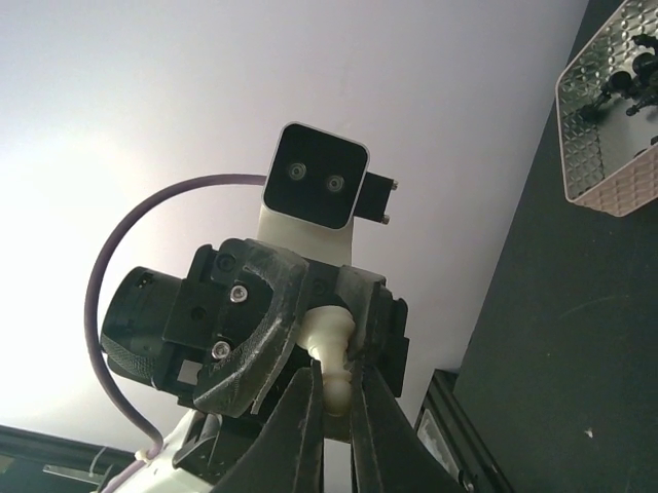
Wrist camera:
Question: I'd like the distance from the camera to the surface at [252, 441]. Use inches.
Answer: Approximately 9.7 in.

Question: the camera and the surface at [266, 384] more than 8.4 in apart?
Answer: No.

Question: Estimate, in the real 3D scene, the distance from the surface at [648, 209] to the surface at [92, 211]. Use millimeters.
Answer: About 700 mm, straight-line.

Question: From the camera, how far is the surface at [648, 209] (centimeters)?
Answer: Looks like 34.0 cm.

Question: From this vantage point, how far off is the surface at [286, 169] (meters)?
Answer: About 0.184 m.

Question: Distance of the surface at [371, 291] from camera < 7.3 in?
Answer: Yes.

